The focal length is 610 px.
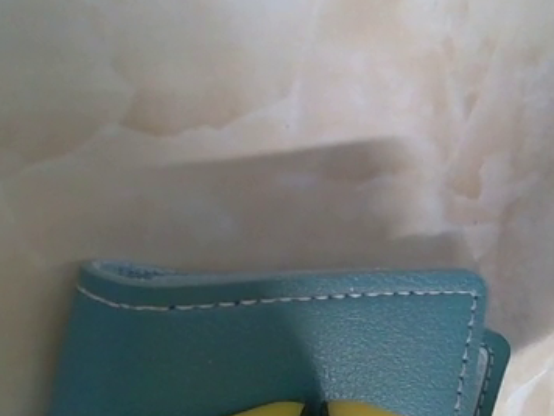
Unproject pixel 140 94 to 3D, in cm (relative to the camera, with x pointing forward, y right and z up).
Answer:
(8.4, -1.8, 1.5)

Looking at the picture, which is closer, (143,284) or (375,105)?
(143,284)

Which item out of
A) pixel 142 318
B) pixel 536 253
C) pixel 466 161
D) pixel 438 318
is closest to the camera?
pixel 142 318

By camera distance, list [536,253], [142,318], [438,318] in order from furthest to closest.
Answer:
[536,253] > [438,318] > [142,318]

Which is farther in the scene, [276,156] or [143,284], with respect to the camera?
[276,156]

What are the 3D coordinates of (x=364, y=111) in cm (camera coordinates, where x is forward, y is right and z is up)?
(11.0, 1.6, 1.7)

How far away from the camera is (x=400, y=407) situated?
0.103 metres

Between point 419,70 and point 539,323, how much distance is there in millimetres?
98

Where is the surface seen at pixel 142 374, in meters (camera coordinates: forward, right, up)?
(0.080, -0.017, -0.021)

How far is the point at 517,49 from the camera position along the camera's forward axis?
13.3 centimetres

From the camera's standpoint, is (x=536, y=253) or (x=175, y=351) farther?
(x=536, y=253)

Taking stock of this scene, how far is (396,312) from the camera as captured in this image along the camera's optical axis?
0.096 meters

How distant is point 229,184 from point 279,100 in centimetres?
1.6

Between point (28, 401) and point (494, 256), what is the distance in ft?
0.361

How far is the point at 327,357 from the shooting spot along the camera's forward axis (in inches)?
3.63

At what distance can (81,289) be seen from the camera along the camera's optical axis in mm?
81

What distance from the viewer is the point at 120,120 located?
83mm

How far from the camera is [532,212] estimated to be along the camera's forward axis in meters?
0.157

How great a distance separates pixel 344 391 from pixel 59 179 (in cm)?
5.3

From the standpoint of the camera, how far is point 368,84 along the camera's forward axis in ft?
0.357

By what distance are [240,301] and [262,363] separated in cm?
1.0

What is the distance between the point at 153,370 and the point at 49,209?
0.081 feet

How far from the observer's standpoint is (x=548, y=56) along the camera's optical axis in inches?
5.59
